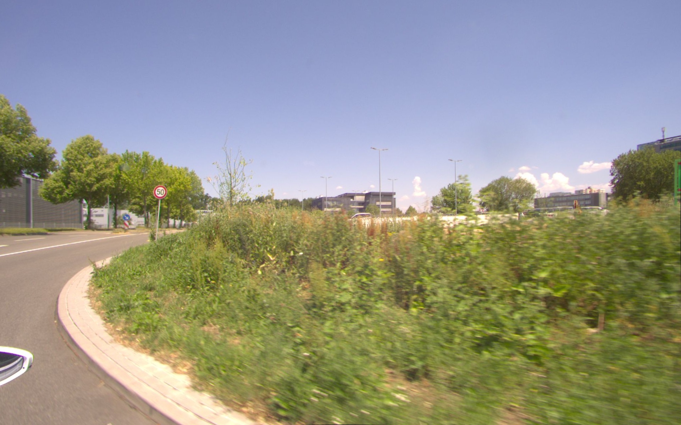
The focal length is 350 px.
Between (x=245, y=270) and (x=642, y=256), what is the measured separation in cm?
615

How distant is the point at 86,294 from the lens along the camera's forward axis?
6.48 meters

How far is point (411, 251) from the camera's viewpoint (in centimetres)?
519

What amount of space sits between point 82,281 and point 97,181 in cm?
3823

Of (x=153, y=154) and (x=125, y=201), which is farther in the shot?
(x=125, y=201)

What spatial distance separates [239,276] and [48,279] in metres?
5.87

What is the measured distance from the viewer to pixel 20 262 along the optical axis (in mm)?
10913

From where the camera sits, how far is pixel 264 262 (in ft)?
28.0

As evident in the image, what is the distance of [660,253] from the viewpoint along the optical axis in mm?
4360

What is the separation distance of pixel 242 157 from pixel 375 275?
1004 centimetres

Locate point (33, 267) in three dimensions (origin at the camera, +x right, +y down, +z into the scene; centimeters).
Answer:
(-908, 138, 1029)

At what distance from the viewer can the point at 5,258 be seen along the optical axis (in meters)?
11.7

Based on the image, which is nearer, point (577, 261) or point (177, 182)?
point (577, 261)

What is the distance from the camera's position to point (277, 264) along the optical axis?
26.7 feet

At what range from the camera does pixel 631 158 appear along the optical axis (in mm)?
37584

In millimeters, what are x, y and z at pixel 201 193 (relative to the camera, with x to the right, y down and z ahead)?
(-26218, -4614, 65325)

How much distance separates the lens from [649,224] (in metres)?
4.48

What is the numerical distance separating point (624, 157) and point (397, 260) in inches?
1770

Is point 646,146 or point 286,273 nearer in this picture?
point 286,273

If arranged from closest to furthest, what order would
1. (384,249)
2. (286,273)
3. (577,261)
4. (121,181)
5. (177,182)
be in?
(577,261), (286,273), (384,249), (121,181), (177,182)

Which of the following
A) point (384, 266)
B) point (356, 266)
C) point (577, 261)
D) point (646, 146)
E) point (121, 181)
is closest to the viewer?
point (577, 261)

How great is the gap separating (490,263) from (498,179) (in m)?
73.6

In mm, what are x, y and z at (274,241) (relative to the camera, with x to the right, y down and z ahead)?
(-1506, 484, 7906)
